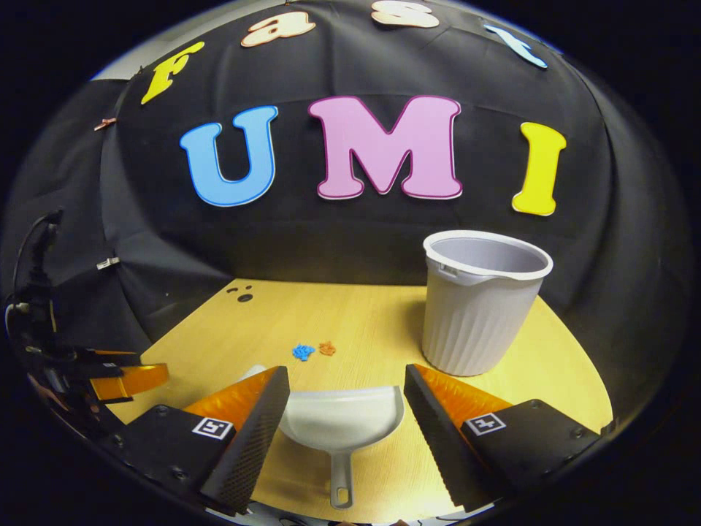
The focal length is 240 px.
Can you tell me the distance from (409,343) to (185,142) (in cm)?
92.3

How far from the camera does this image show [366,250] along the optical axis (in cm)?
67.8

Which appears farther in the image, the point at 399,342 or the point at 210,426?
the point at 399,342

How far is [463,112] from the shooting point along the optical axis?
0.431 m

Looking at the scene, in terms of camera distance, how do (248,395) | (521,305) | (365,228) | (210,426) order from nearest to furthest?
(210,426), (248,395), (521,305), (365,228)

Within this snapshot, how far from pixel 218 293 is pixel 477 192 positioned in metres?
0.895

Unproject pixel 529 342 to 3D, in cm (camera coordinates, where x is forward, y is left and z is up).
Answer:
(41.8, -44.4, -21.8)

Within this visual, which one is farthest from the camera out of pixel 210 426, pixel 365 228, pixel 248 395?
pixel 365 228

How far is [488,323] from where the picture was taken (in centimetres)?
29.8

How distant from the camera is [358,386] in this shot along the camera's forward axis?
379mm

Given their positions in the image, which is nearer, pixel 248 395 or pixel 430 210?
pixel 248 395

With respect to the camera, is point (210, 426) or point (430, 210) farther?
point (430, 210)

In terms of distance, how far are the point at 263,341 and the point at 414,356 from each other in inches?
13.82

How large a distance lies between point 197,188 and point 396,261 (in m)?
0.682

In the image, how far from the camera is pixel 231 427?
0.203 feet

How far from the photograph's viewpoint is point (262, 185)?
0.593m

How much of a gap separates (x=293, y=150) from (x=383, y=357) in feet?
2.034

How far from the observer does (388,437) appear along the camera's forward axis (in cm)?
26.3

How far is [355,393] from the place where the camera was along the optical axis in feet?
1.182

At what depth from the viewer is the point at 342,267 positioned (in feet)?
2.372

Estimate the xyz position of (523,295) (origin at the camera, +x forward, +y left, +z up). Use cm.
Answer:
(26.4, -24.6, -5.0)

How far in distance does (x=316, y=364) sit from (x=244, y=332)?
22.2cm

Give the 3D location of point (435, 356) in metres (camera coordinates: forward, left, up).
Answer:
(0.397, -0.166, -0.204)
